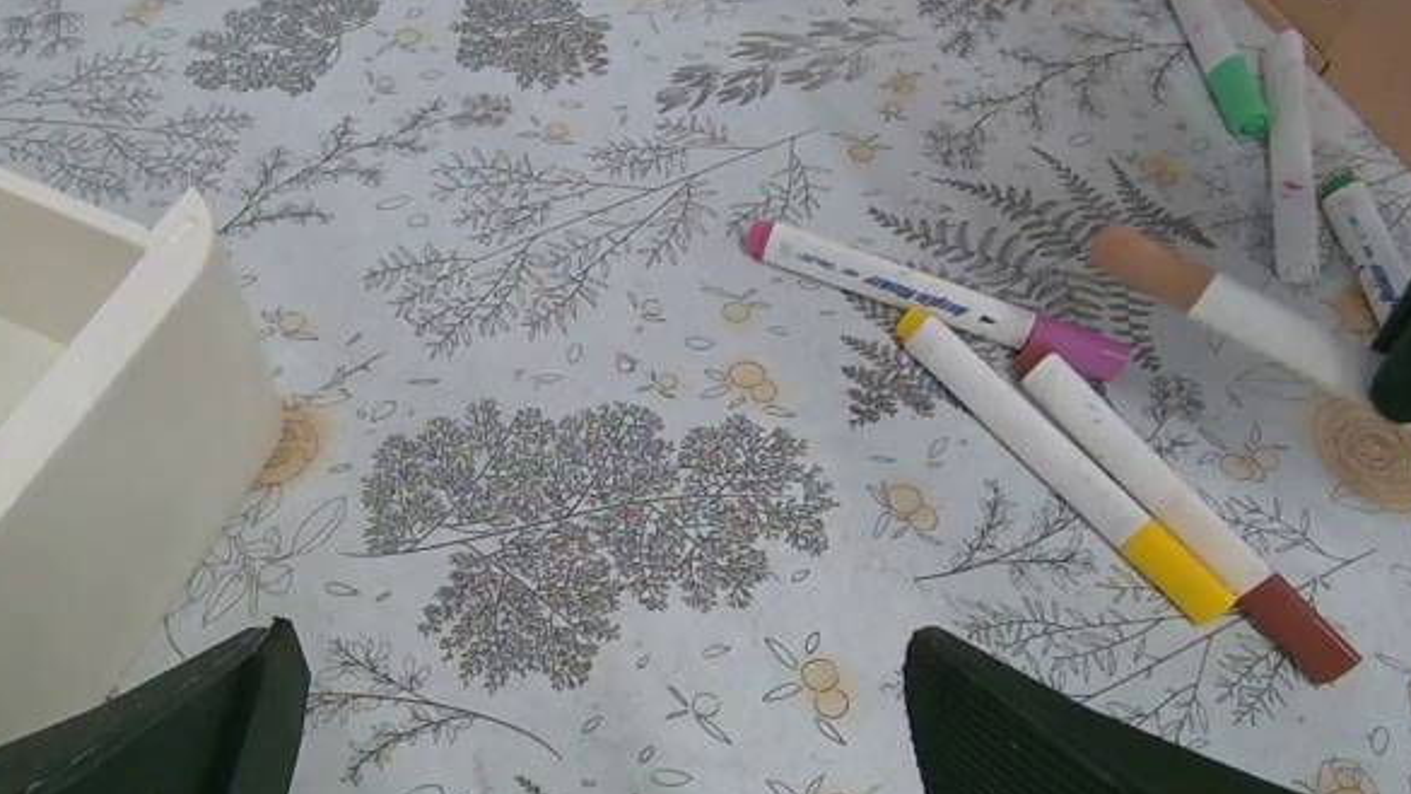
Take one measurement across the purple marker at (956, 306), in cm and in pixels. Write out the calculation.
Actual size ~ 12.3 cm
Endpoints: (748, 233), (1126, 366)
Size in the image = sqrt((1126 - 748)**2 + (366 - 233)**2) = 401 px
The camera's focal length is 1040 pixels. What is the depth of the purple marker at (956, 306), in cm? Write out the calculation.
Distance from the camera = focal length * actual size / size in the image = 1040 * 12.3 / 401 = 31.9 cm
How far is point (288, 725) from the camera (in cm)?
14.3
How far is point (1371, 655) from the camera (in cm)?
28.3
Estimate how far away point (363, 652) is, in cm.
26.7
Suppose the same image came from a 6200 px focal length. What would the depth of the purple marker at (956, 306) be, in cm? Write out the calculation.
Distance from the camera = focal length * actual size / size in the image = 6200 * 12.3 / 401 = 190.2 cm
